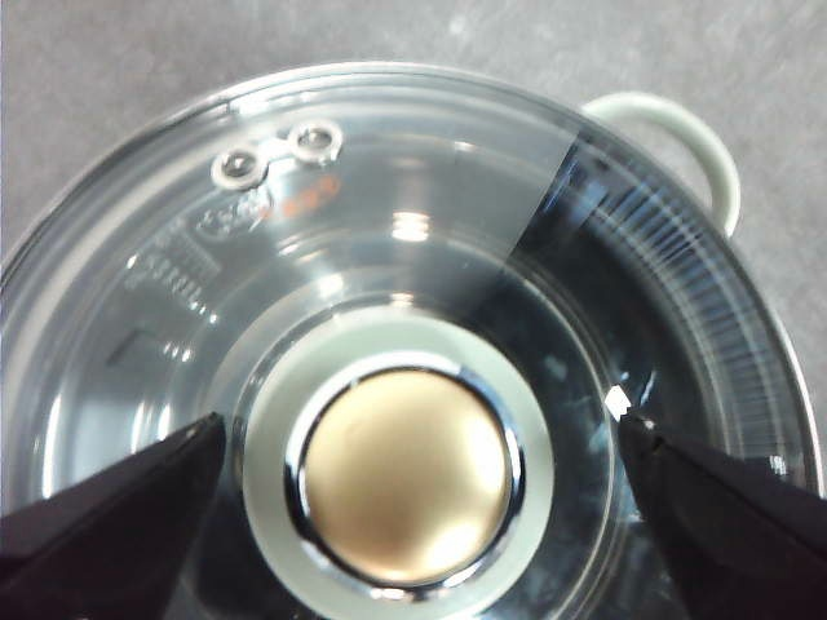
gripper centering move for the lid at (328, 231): Left: 1.3 inches, up: 1.1 inches
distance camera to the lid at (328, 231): 7.8 inches
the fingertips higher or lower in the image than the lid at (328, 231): Lower
